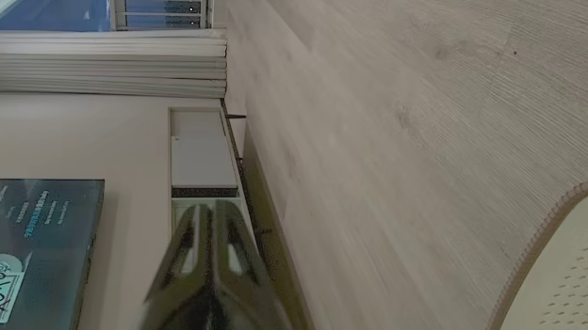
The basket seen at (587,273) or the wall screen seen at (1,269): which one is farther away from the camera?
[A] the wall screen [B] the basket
A
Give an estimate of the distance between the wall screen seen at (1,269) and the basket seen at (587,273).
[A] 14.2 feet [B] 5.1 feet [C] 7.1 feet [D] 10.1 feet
C
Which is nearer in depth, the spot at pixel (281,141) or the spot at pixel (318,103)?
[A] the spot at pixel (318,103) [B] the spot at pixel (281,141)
A
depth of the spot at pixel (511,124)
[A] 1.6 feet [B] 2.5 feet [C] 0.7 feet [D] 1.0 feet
B
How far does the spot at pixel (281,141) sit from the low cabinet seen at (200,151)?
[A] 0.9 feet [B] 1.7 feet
B
